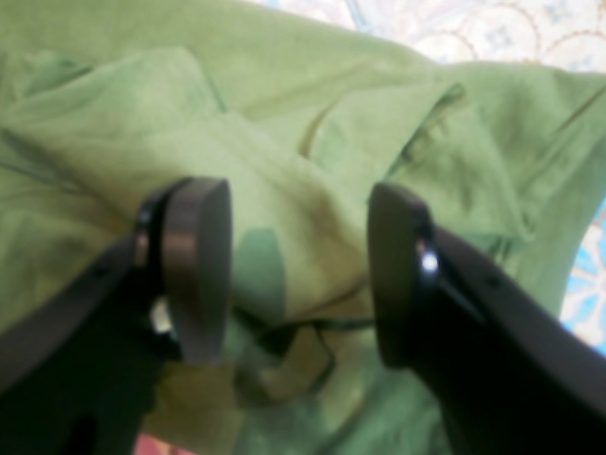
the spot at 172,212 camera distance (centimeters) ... 8.8
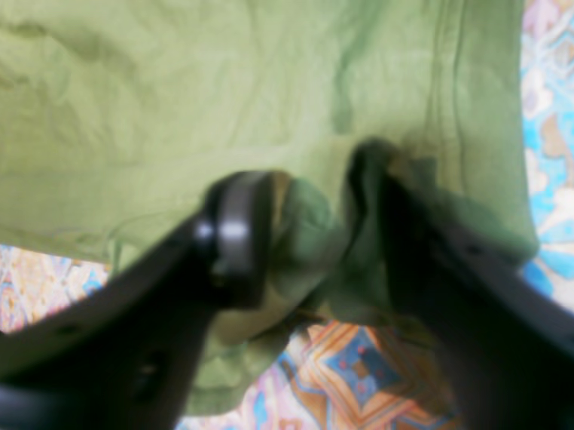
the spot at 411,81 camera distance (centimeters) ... 11.8
